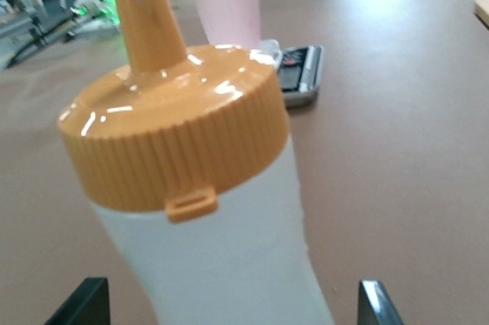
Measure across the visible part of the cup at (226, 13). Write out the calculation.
True size ≈ 6.6 cm
Edges: (200, 17), (259, 10)
Size in pixels = sqrt((259 - 200)^2 + (17 - 10)^2) = 59 px
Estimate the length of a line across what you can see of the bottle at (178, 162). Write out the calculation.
True size ≈ 4.6 cm
Edges: (82, 188), (289, 134)
Size in pixels = sqrt((289 - 82)^2 + (188 - 134)^2) = 214 px
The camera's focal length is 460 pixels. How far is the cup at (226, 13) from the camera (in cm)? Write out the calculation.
Distance from the camera = focal length * true size / size in pixels = 460 * 6.6 / 59 = 51.5 cm
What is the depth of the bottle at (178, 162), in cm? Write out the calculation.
Distance from the camera = focal length * true size / size in pixels = 460 * 4.6 / 214 = 9.9 cm
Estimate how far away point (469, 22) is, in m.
0.583
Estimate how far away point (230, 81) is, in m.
0.091
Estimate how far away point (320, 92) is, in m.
0.480
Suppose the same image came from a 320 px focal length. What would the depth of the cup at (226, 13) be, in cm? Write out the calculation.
Distance from the camera = focal length * true size / size in pixels = 320 * 6.6 / 59 = 35.8 cm
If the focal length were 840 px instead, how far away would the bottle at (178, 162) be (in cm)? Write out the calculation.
Distance from the camera = focal length * true size / size in pixels = 840 * 4.6 / 214 = 18.1 cm
